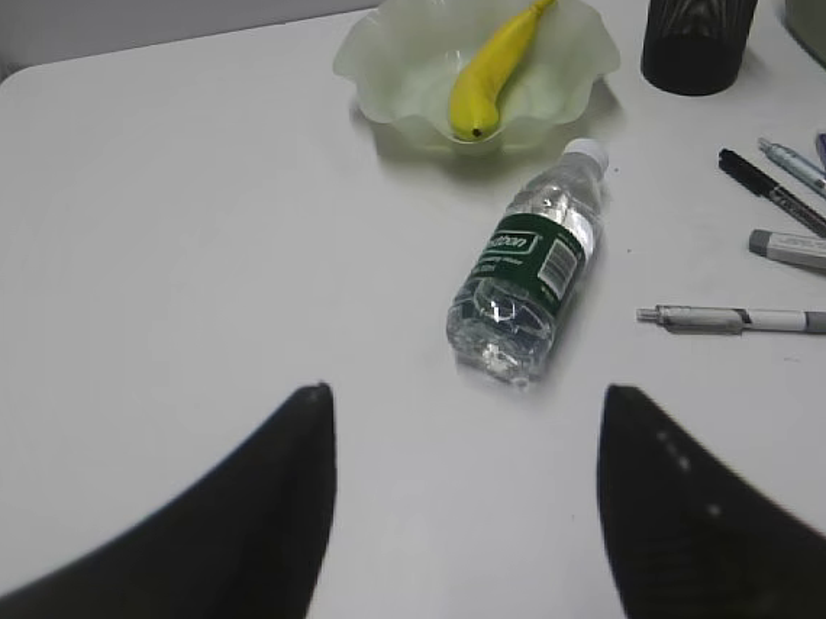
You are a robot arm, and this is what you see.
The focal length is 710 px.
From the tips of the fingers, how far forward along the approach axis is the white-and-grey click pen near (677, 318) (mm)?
275 mm

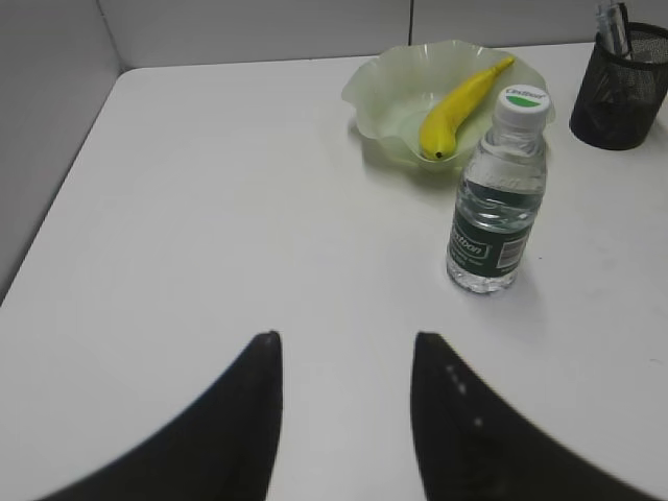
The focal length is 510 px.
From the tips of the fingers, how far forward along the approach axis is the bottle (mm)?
233 mm

